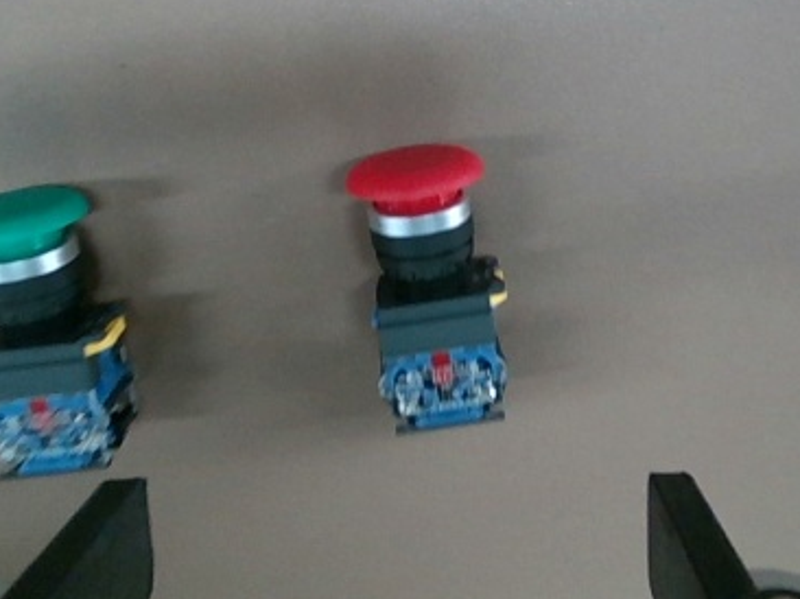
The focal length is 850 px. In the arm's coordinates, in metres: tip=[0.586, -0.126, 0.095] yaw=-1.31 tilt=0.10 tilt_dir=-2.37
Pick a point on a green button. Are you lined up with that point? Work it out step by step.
Green button: at (20, 224)
Going straight down, the gripper lands at: (400, 342)
Gap right in the image ≈ -0.101 m
Gap up in the image ≈ 0.035 m
Image right, in the arm's axes = (cos(yaw), sin(yaw)) = (cos(-1.31), sin(-1.31)) = (0.258, -0.966)
Image up, in the arm's axes = (-sin(yaw), cos(yaw)) = (0.966, 0.258)
Move = gap right × image right + gap up × image up = -0.101 × (0.258, -0.966) + 0.035 × (0.966, 0.258) = (0.008, 0.107) m
Goal = tip + move = (0.586, -0.126) + (0.008, 0.107) = (0.594, -0.019) m
Length of the move = √(0.008² + 0.107²) = 0.107 m
Lined up (within 0.02 m)? 0.107 ≥ 0.02, so no
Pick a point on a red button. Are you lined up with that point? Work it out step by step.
Red button: at (409, 180)
Going straight down, the gripper lands at: (400, 342)
Gap right in the image ≈ 0.004 m
Gap up in the image ≈ 0.046 m
Image right, in the arm's axes = (cos(yaw), sin(yaw)) = (cos(-1.31), sin(-1.31)) = (0.258, -0.966)
Image up, in the arm's axes = (-sin(yaw), cos(yaw)) = (0.966, 0.258)
Move = gap right × image right + gap up × image up = 0.004 × (0.258, -0.966) + 0.046 × (0.966, 0.258) = (0.045, 0.008) m
Goal = tip + move = (0.586, -0.126) + (0.045, 0.008) = (0.631, -0.118) m
Length of the move = √(0.045² + 0.008²) = 0.046 m
Lined up (within 0.02 m)? 0.046 ≥ 0.02, so no
